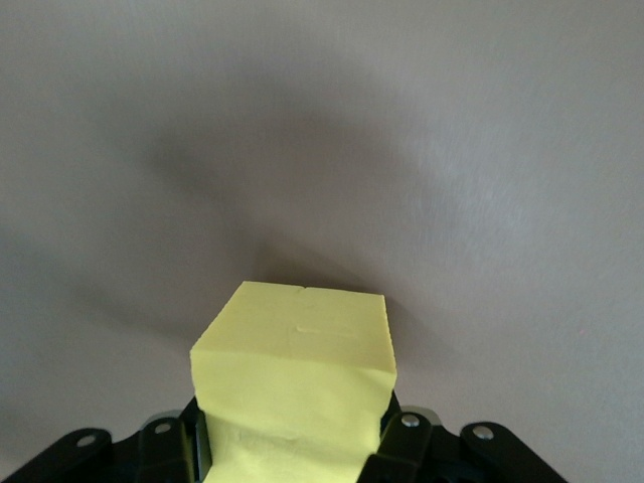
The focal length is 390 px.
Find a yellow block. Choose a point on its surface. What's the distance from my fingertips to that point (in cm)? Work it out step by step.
Where the fingertips would meet: at (298, 384), depth ≈ 16.4 cm
Yellow block: at (294, 364), depth ≈ 11.0 cm
Ahead = object depth − fingertip depth = 11.0 − 16.4 = -5.4 cm
Right of the fingertips ≈ 0.2 cm
Down from the fingertips ≈ -2.5 cm
Straight-line distance = √(ahead² + right² + down²) = √((-5.4)² + 0.2² + (-2.5)²) = 6.0 cm
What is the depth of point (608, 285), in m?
0.17
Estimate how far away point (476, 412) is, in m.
0.18
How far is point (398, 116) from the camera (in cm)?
15.6
